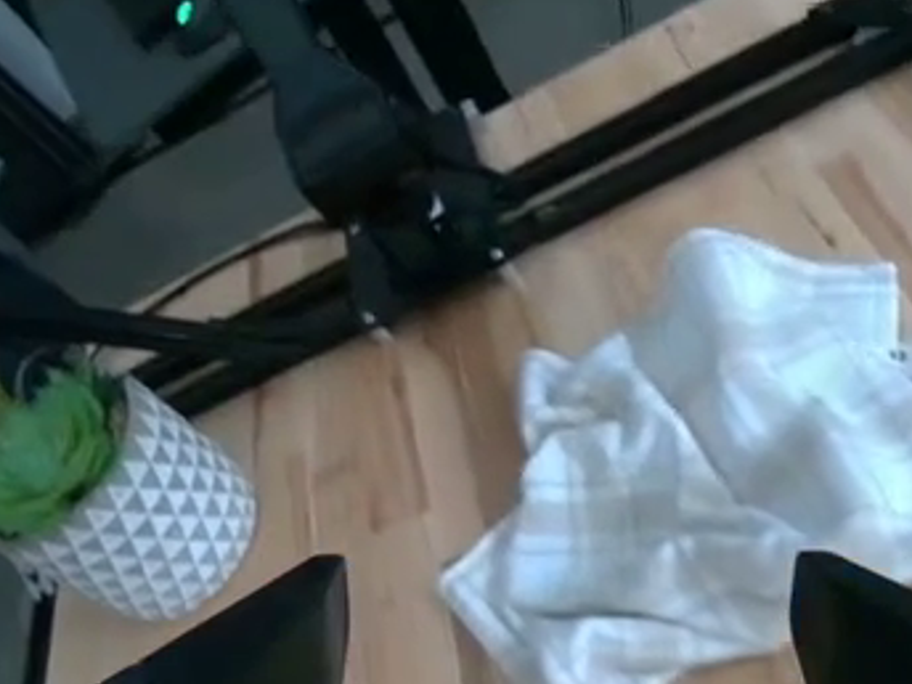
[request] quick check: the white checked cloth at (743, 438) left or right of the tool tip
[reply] right
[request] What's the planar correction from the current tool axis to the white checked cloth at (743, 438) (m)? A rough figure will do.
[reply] 0.11 to the right, then 0.10 down
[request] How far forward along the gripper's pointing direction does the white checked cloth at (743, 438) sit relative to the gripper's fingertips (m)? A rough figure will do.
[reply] 0.31
